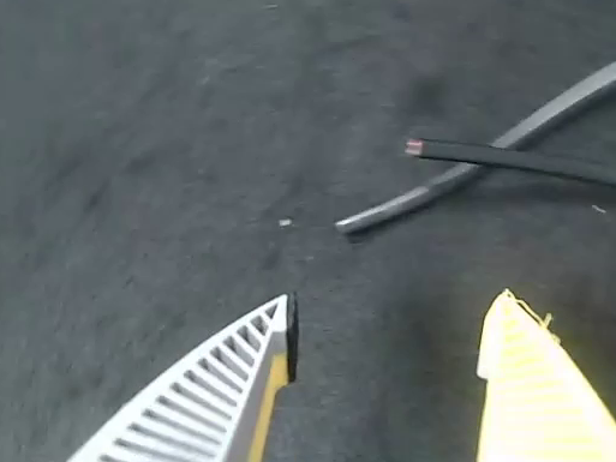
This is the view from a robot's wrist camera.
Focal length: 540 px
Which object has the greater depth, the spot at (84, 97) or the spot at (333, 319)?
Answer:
The spot at (84, 97).
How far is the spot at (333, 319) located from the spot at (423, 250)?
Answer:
1.4 inches.
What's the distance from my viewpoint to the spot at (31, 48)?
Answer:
8.8 inches.
